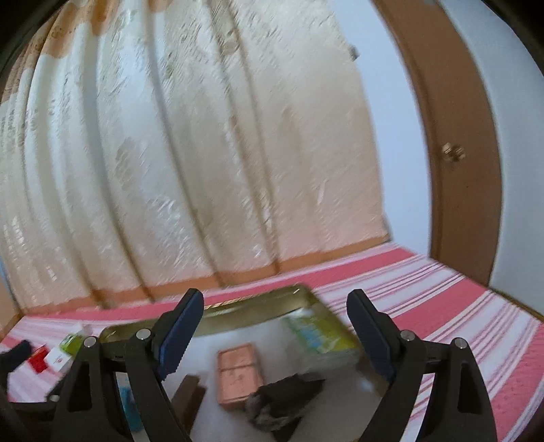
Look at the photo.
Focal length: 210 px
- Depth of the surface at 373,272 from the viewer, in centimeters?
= 33.3
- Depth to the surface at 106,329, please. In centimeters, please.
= 19.0
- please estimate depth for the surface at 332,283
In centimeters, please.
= 33.1
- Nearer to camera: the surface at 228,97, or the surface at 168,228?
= surface at 228,97
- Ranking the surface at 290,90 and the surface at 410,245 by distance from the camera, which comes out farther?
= surface at 410,245
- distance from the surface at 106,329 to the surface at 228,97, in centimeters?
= 38.4
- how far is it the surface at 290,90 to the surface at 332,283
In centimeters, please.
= 32.4
